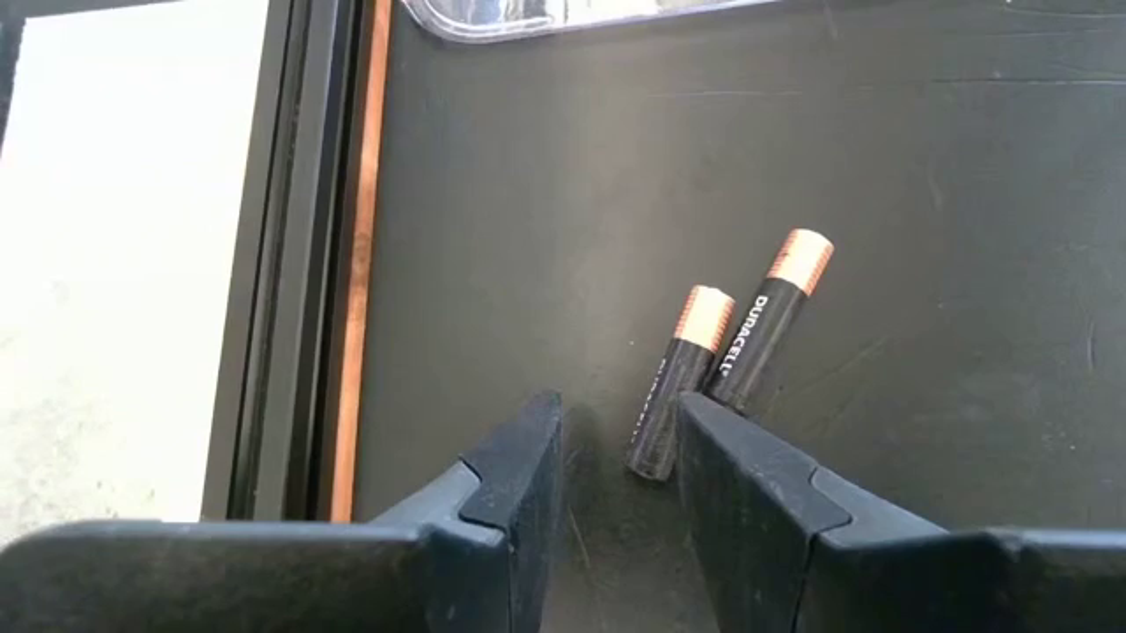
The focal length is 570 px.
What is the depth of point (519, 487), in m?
0.067
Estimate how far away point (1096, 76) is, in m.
0.140
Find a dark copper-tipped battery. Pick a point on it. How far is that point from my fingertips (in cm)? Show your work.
Where the fingertips would meet: at (621, 421), depth ≈ 11.0 cm
Dark copper-tipped battery: at (697, 336), depth ≈ 13.1 cm
Forward = object depth - fingertip depth = 13.1 - 11.0 = 2.1 cm
Right of the fingertips ≈ 2.0 cm
Down from the fingertips ≈ -1.6 cm
Distance = √(forward² + right² + down²) = √(2.1² + 2.0² + (-1.6)²) = 3.3 cm
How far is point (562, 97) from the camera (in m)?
0.158
